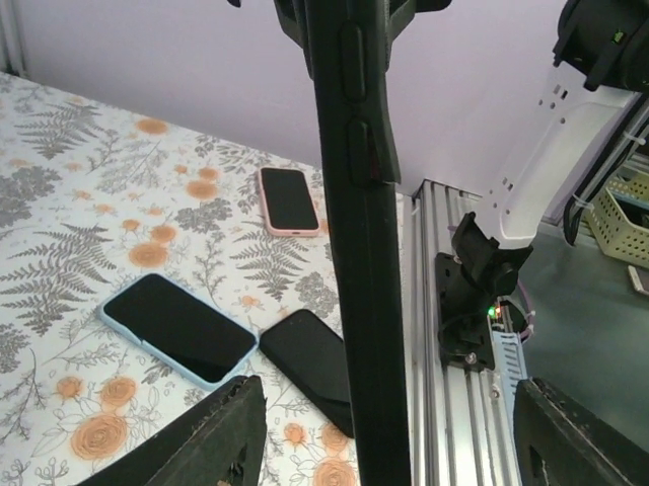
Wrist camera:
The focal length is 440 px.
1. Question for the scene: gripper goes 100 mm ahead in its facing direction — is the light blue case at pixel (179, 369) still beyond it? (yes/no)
yes
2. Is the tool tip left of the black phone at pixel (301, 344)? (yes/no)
no
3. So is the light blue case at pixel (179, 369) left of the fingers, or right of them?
left
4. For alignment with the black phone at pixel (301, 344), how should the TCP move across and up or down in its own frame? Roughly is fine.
left 10 cm, down 23 cm
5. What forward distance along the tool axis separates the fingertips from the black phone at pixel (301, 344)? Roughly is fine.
about 32 cm
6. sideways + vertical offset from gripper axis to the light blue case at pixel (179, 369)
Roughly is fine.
left 20 cm, down 22 cm
